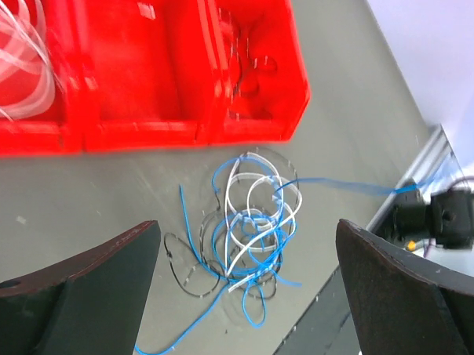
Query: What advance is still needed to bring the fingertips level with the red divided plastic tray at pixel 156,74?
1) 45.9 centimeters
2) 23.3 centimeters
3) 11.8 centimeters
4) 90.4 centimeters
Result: 2
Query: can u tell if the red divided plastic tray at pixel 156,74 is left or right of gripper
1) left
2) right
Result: 1
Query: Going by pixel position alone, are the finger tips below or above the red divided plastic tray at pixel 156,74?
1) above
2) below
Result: 2
